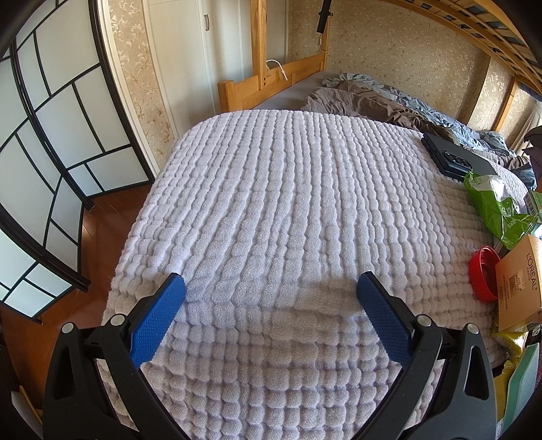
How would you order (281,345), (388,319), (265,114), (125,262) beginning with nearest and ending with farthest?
(388,319), (281,345), (125,262), (265,114)

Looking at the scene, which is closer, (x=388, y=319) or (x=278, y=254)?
(x=388, y=319)

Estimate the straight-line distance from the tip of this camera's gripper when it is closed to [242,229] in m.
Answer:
0.03

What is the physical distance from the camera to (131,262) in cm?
11.8

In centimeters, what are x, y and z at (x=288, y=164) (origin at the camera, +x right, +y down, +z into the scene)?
(1.6, -4.8, 17.2)

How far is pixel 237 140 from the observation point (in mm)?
194

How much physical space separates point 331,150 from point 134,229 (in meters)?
0.19

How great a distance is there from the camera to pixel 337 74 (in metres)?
1.49

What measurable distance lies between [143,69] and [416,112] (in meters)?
1.76

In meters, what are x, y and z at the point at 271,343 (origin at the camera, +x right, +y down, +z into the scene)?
(0.001, 0.063, 0.094)

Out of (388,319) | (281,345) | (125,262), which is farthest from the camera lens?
(125,262)

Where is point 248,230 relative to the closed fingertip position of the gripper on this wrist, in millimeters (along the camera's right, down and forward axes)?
(-13, -29, 3)

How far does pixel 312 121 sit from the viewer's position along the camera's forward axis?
0.22 m

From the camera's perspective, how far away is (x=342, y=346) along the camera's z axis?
0.298 ft

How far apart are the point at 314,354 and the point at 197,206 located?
123 millimetres

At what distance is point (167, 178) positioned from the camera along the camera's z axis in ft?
0.54

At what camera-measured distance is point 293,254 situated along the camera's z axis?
12.4 cm

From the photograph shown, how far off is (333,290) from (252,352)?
0.06 m

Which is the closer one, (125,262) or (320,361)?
(320,361)

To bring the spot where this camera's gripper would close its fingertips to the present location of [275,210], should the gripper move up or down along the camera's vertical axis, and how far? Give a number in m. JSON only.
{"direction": "up", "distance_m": 0.042}

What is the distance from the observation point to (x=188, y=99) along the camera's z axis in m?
1.12

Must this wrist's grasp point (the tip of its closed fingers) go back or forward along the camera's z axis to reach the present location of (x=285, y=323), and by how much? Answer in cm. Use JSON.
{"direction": "back", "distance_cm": 3.0}

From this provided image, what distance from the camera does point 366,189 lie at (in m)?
0.16

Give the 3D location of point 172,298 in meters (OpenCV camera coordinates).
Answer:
(-0.049, 0.039, 0.092)

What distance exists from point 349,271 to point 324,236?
2.8 centimetres

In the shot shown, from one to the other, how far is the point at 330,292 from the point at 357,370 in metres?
0.05
